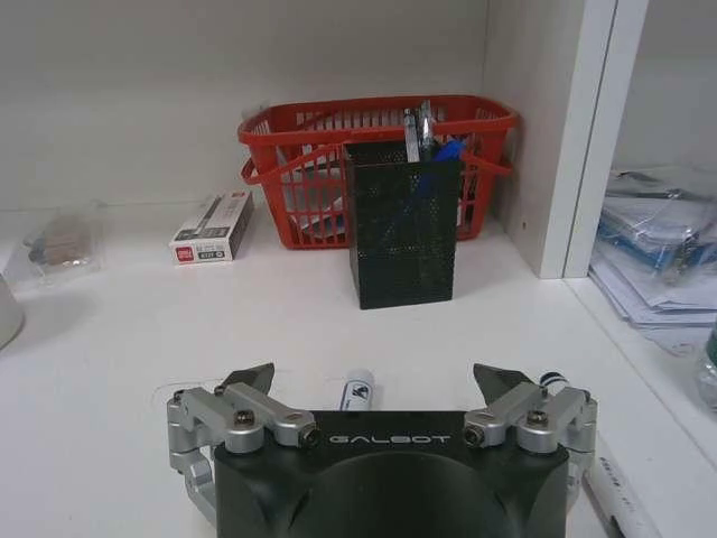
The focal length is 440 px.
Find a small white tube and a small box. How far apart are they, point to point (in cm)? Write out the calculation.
Small white tube: at (356, 397), depth ~ 23.6 cm
Small box: at (210, 235), depth ~ 42.1 cm
Offset across the image ~ 17.3 cm
Depth offset = 42.1 - 23.6 = 18.5 cm
Distance = sqrt(offset across the image**2 + depth offset**2) = sqrt(17.3**2 + 18.5**2) = 25.3 cm
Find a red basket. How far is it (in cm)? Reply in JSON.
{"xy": [292, 139], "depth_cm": 35.7}
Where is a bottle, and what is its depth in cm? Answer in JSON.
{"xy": [706, 369], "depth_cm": 22.5}
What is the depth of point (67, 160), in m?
0.56
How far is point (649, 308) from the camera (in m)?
0.30
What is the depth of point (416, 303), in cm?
33.9
